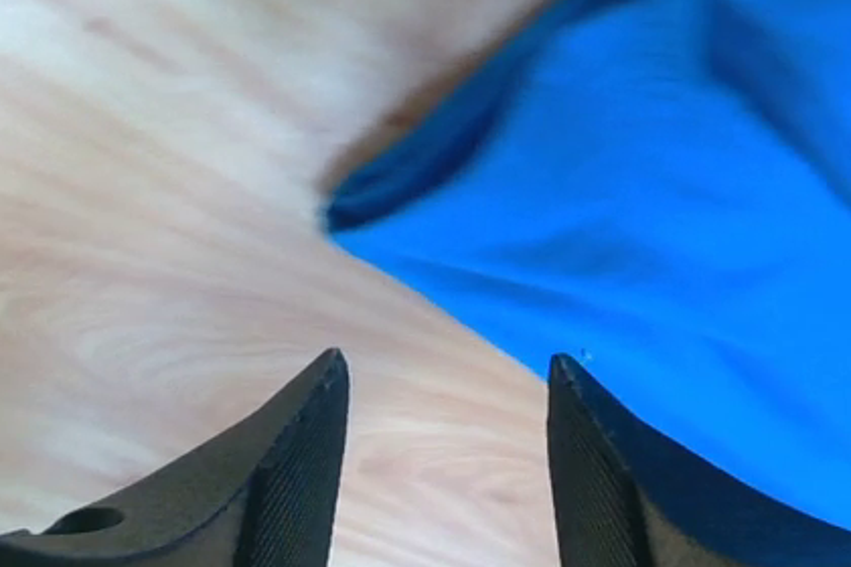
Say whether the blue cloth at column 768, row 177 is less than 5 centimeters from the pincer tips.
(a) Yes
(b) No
(b) No

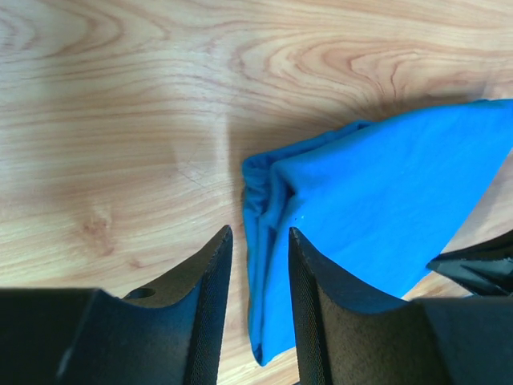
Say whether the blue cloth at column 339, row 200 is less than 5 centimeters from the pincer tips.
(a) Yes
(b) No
(b) No

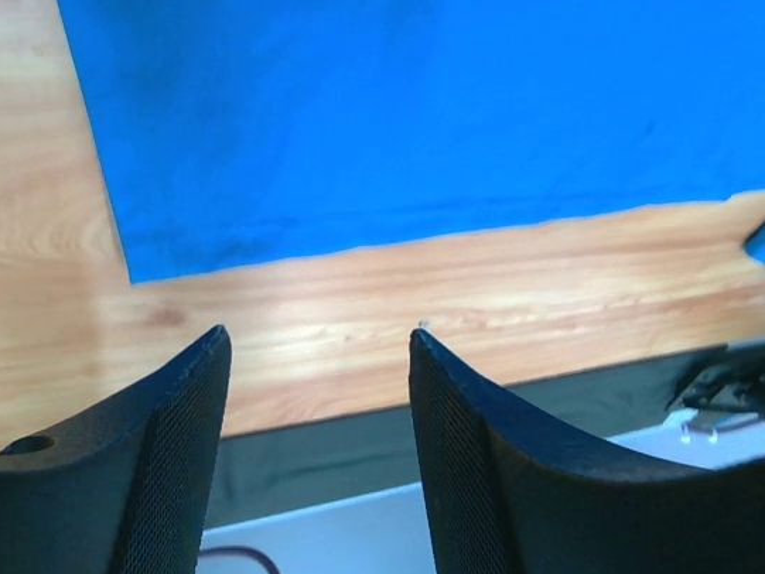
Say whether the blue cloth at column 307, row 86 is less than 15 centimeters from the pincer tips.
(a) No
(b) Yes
(b) Yes

